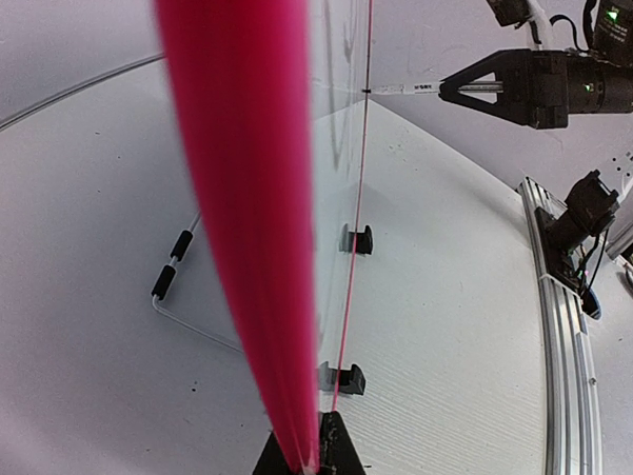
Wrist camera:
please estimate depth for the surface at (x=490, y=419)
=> The camera is 11 inches from the surface at (x=490, y=419).
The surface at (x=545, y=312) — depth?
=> Close to 17 inches.
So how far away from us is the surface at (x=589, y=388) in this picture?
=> The surface at (x=589, y=388) sits about 13 inches away.
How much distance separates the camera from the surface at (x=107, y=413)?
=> The camera is 7 inches from the surface at (x=107, y=413).
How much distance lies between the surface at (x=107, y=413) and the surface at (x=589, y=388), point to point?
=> Estimated: 20 inches.
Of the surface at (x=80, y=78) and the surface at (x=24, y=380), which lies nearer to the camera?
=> The surface at (x=24, y=380) is in front.
